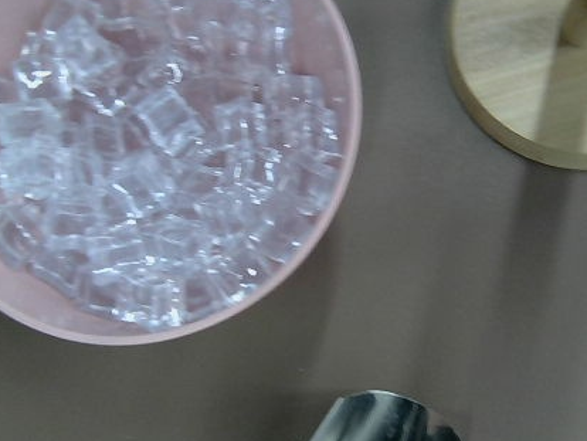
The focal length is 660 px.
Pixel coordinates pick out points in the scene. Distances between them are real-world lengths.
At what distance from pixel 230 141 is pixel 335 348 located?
0.396 ft

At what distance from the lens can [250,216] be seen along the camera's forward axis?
0.32 meters

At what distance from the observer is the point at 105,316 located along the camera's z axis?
0.32 m

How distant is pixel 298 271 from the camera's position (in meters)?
0.36

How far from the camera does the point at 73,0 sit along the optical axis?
34.6 centimetres

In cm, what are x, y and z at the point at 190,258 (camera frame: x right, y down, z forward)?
(-5.0, 1.9, 32.1)

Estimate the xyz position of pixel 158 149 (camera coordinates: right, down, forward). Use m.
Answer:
(-0.068, -0.036, 0.340)

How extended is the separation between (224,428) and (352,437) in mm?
74

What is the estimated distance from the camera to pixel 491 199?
13.75 inches

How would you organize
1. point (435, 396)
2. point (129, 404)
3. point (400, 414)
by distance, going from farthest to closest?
point (129, 404), point (435, 396), point (400, 414)

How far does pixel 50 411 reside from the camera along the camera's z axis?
36.2 centimetres

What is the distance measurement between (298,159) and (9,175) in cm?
14.4

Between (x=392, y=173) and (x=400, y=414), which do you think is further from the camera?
(x=392, y=173)

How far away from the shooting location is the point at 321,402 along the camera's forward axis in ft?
1.11

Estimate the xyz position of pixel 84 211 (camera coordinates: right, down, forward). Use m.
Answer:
(-0.104, -0.004, 0.334)

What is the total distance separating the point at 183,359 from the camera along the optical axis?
35.6cm

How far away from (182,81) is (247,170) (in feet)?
0.20

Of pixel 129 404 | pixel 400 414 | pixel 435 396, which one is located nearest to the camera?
pixel 400 414

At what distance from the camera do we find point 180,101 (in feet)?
1.12

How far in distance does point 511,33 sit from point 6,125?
0.867ft

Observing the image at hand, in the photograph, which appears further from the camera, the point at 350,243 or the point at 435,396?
the point at 350,243

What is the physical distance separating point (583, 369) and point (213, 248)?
0.644ft

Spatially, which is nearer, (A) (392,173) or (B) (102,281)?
(B) (102,281)
